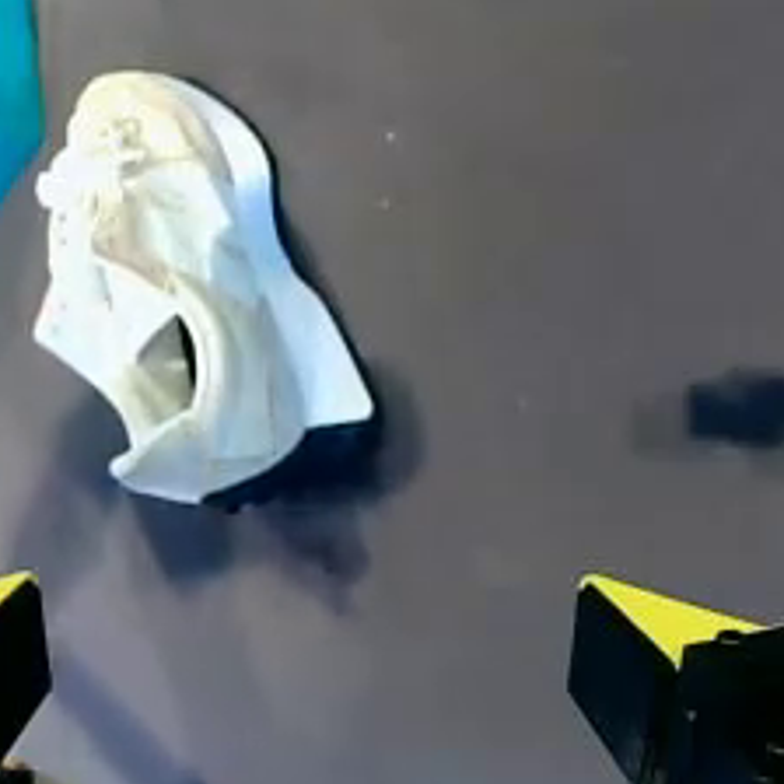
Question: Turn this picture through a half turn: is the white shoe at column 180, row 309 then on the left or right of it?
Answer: Right

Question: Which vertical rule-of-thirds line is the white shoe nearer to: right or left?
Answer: Left

